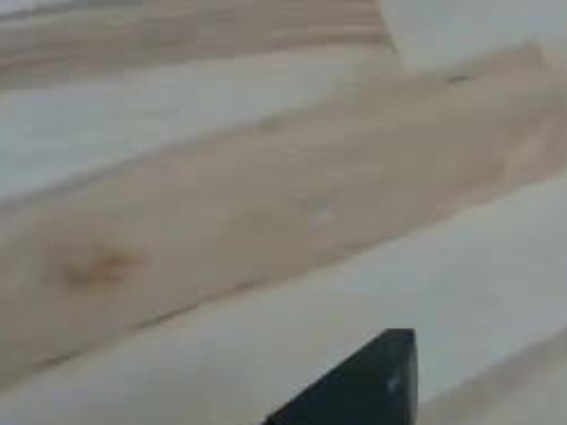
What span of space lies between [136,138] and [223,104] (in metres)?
0.03

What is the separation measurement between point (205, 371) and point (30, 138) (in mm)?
76

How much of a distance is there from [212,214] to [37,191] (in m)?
0.04

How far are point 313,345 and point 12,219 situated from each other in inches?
3.38

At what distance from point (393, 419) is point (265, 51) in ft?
0.56

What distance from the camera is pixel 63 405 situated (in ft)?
0.67

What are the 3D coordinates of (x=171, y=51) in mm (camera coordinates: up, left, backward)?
(46, 30, -228)

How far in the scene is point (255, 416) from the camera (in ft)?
0.71

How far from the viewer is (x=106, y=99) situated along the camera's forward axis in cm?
22.1

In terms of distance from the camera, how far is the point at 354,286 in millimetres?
231

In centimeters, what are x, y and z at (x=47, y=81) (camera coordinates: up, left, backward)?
(3.4, 6.0, -21.7)

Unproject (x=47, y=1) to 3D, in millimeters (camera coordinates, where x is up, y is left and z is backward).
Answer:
(57, 61, -221)

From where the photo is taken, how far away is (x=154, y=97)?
0.22m

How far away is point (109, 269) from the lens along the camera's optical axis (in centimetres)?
21.2

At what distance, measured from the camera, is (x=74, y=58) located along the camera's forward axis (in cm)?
22.1

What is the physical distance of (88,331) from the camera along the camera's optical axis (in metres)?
0.21

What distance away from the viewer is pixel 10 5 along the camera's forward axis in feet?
0.72
